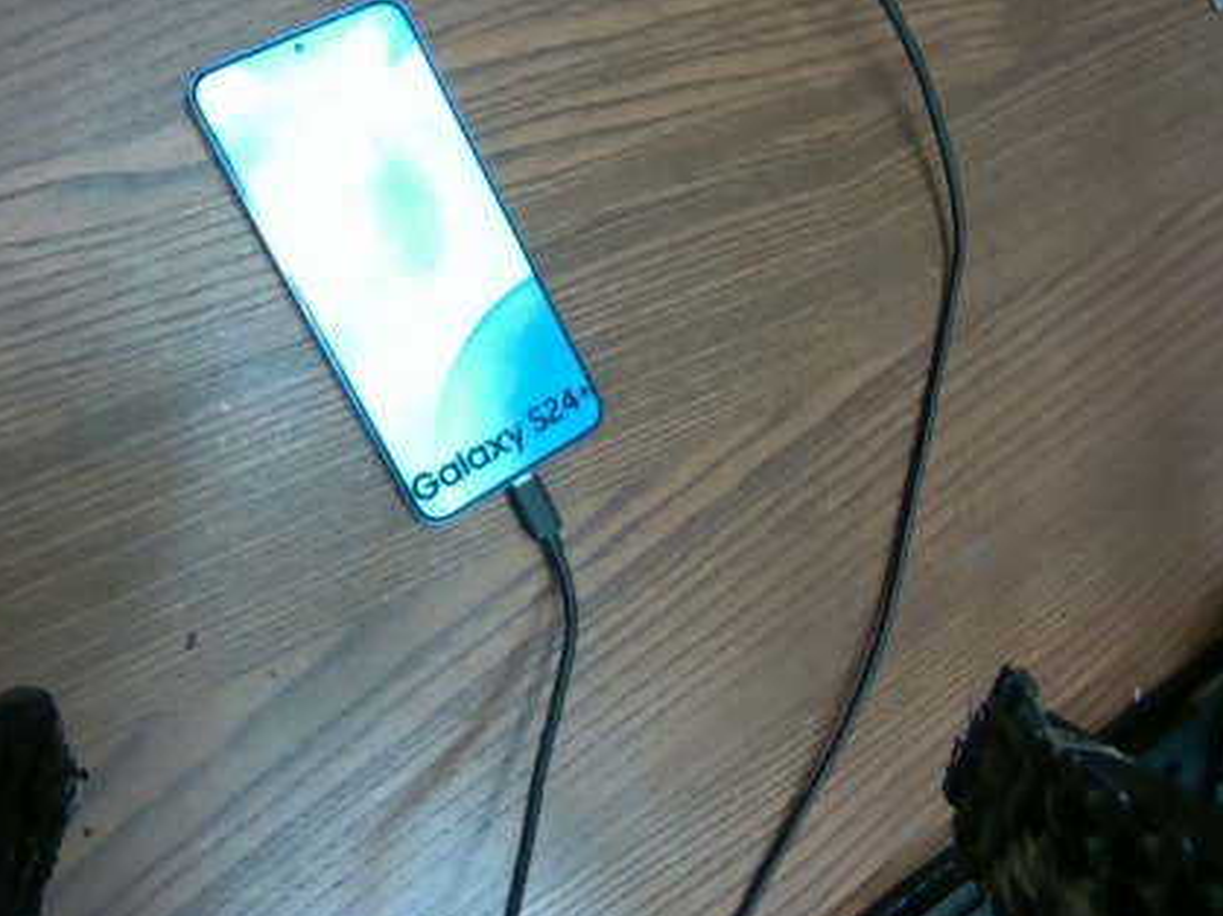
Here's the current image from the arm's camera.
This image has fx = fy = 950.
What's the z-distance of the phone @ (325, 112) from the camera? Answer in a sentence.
The phone @ (325, 112) lies at roughly 294 mm from the camera.
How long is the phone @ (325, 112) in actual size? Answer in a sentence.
Measured end to end, the phone @ (325, 112) is approximately 156 mm.
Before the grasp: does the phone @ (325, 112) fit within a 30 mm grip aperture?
nope
